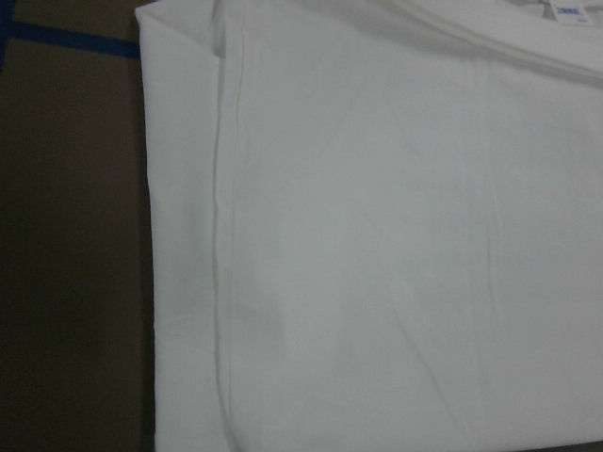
Report the depth value at the point at [154, 332].
Around 22.3 cm
Report the depth value at the point at [86, 137].
Around 23.0 cm
Report the depth value at the point at [241, 436].
Around 22.1 cm
